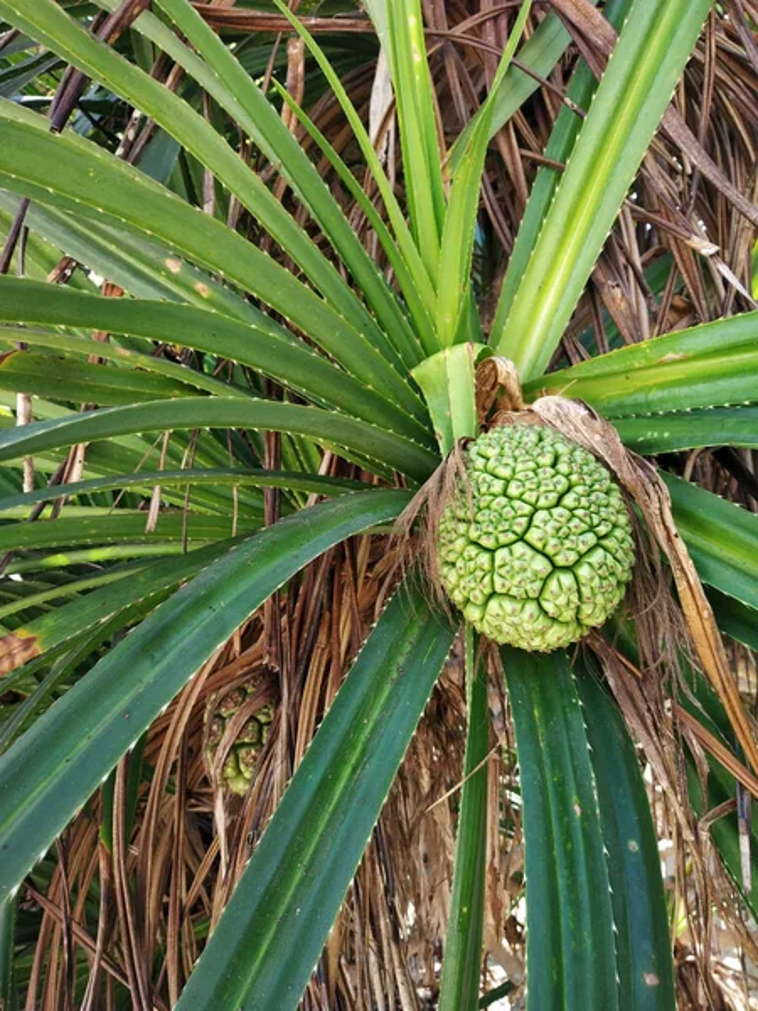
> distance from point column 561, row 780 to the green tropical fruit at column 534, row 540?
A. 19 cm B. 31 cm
A
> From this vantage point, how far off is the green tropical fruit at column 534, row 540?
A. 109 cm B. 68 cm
A
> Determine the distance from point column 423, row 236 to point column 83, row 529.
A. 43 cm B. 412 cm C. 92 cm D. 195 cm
A
